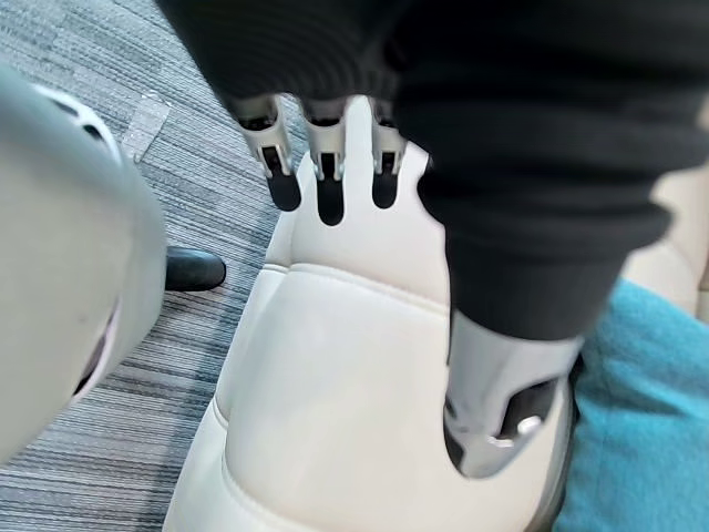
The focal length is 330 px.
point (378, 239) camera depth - 27.7 centimeters
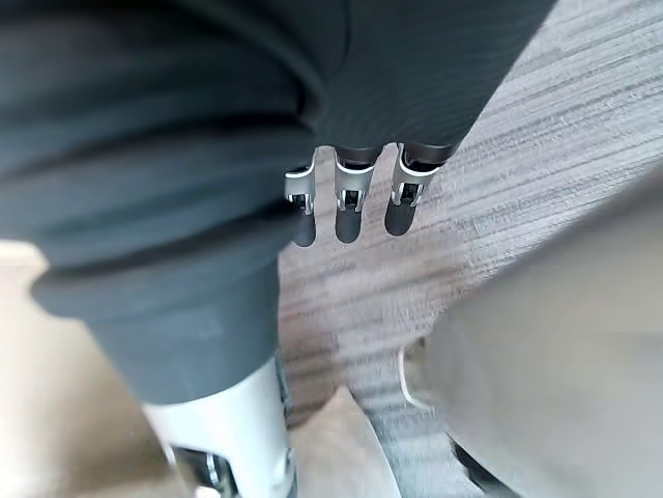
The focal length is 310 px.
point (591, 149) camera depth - 41.9 centimeters
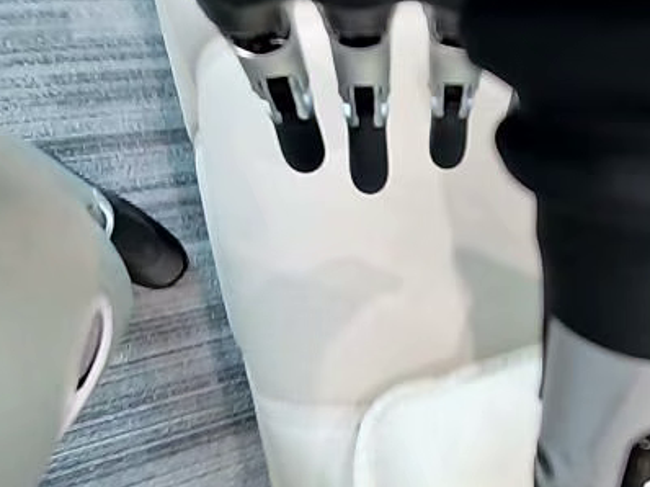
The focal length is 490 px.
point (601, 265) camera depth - 5.7 centimeters
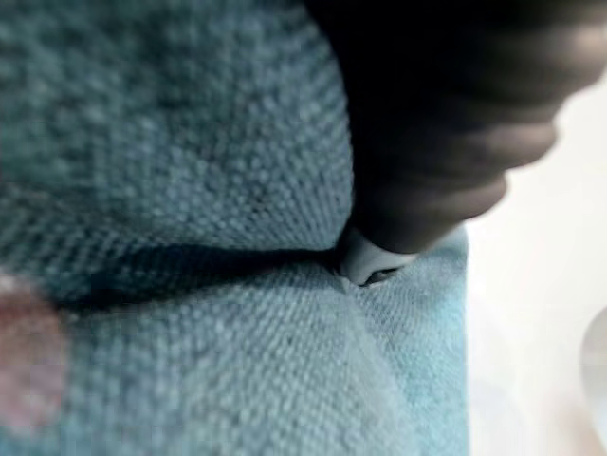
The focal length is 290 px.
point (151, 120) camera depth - 5.1 centimeters
